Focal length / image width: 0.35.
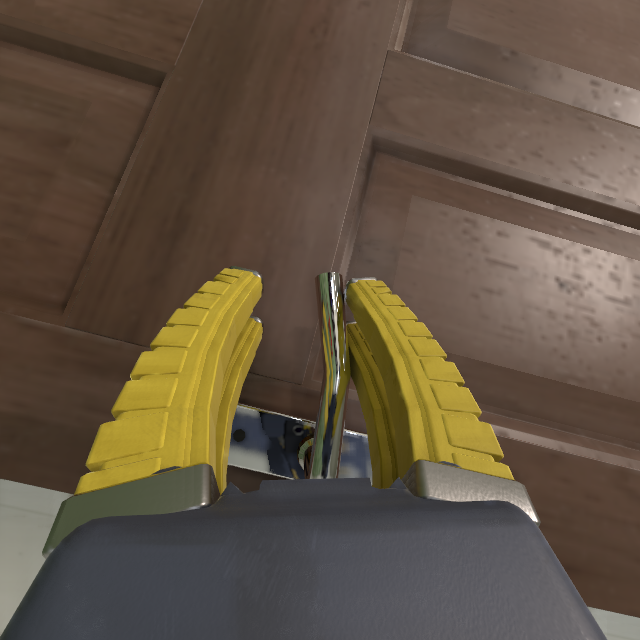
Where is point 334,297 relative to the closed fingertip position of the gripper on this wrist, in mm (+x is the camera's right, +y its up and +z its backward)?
(18, 7, 7)

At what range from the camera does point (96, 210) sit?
0.685ft

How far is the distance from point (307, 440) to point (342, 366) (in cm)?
7.8

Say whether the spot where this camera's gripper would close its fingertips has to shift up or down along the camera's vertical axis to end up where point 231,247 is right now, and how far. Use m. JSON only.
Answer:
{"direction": "up", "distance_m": 0.053}

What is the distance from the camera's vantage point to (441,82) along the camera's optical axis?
24.5 centimetres

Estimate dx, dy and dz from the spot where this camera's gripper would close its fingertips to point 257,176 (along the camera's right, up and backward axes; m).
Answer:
(-0.043, 0.117, -0.067)

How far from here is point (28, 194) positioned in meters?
0.198

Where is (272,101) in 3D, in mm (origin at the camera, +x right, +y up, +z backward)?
(-43, 196, -226)

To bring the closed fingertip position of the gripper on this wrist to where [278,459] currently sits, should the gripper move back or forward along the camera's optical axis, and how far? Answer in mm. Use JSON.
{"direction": "forward", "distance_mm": 31}

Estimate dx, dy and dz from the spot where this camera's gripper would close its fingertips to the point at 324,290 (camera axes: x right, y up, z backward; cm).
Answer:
(1.3, 1.1, 0.5)

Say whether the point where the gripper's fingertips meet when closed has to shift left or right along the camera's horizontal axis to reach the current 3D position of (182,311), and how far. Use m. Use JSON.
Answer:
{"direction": "left", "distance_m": 0.042}

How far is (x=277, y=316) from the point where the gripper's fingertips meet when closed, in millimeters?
56

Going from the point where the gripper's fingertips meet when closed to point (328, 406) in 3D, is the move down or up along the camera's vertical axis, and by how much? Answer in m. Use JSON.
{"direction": "down", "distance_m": 0.049}

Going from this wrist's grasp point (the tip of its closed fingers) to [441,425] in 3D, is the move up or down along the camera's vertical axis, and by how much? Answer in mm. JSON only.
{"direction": "down", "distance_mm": 34}

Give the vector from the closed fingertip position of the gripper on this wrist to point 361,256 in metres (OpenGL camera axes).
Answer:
(0.047, 0.051, -0.076)

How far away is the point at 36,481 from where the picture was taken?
167mm

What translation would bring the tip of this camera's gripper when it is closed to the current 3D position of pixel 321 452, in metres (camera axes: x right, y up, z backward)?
(0.011, -0.071, 0.022)

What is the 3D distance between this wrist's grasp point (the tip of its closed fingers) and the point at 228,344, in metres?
0.060

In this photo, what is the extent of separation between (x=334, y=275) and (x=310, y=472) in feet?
0.343
